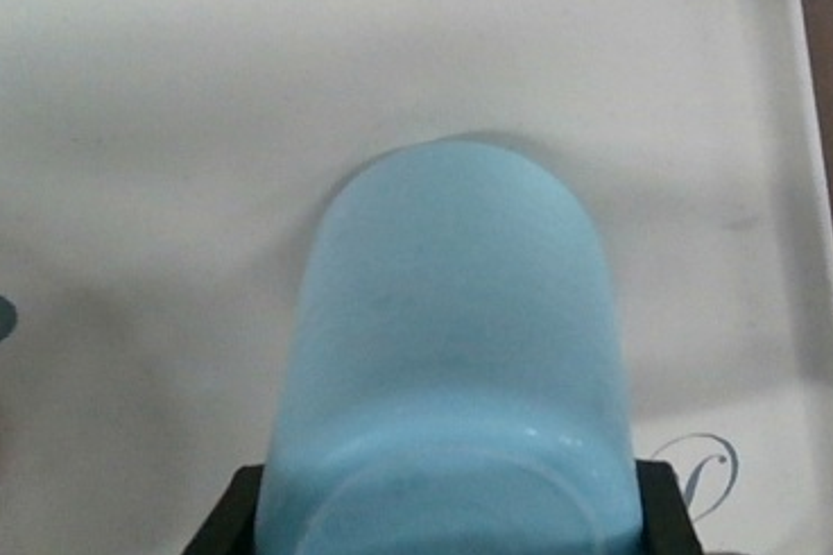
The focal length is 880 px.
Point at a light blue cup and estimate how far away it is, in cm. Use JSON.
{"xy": [451, 501], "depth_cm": 12.5}
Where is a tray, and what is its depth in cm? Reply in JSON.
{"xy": [84, 125], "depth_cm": 19.1}
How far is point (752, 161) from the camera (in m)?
0.204
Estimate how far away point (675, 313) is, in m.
0.214
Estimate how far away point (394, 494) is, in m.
0.124
